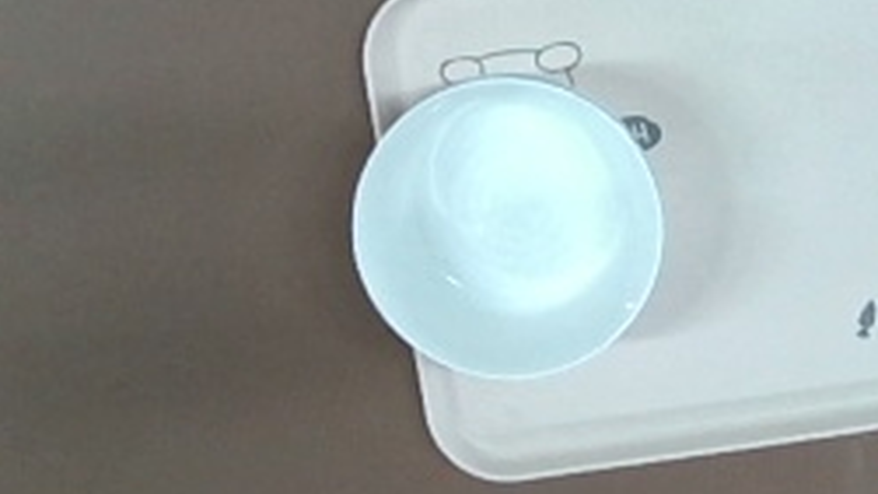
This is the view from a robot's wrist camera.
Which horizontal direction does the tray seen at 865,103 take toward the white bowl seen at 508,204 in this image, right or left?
left

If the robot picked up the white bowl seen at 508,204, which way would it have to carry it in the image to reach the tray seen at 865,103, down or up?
up

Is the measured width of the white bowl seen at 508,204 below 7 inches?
yes

